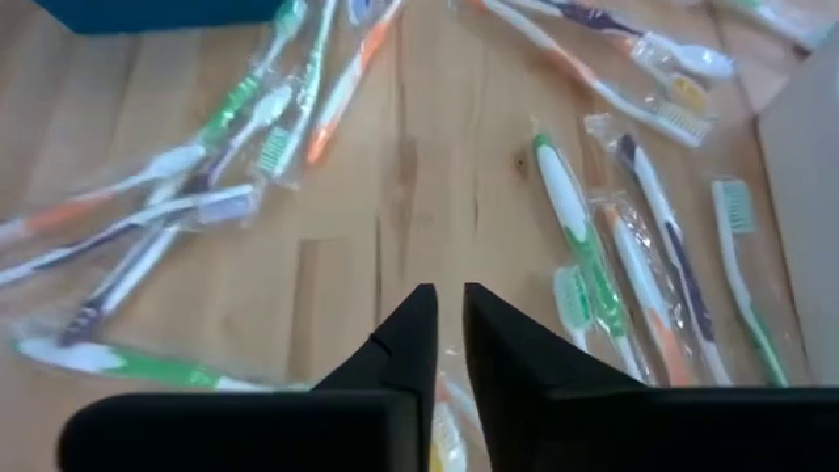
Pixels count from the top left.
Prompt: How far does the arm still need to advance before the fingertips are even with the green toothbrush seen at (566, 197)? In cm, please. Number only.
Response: 12.7

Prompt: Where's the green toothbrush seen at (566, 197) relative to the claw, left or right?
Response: right

